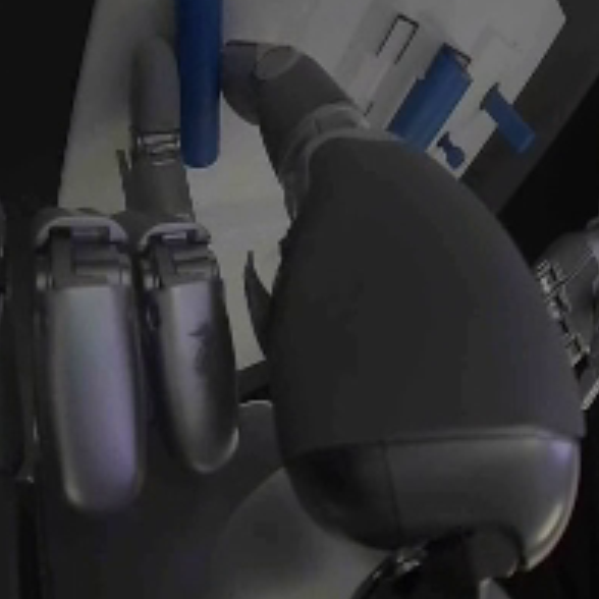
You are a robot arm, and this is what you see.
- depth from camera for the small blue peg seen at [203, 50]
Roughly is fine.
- 107 millimetres
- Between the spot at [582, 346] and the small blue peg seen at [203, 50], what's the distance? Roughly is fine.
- 413 millimetres
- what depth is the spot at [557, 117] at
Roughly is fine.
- 560 millimetres
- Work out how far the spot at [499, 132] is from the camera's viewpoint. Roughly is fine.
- 413 millimetres
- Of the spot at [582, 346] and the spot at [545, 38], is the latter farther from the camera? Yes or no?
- no
